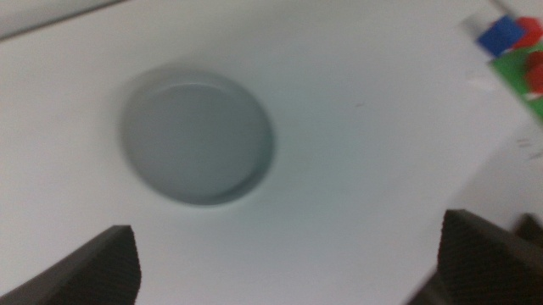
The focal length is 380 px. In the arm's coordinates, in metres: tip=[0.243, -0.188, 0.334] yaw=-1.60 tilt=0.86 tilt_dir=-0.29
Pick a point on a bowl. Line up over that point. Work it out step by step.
Bowl: at (197, 138)
Going straight down, the gripper lands: below the picture
Error right in the picture: about -0.010 m
Error up in the picture: about 0.203 m
Picture right, in the arm's axes = (cos(yaw), sin(yaw)) = (cos(-1.60), sin(-1.60)) = (-0.029, -1.000)
Picture up, in the arm's axes = (-sin(yaw), cos(yaw)) = (1.000, -0.029)
Move = error right * picture right + error up * picture up = -0.010 * (-0.029, -1.000) + 0.203 * (1.000, -0.029) = (0.203, 0.004) m
New position = tip + move = (0.243, -0.188) + (0.203, 0.004) = (0.446, -0.184) m
Length of the move = sqrt(0.203^2 + 0.004^2) = 0.203 m
Lined up before the move (within 0.02 m)? 0.203 >= 0.02, so no
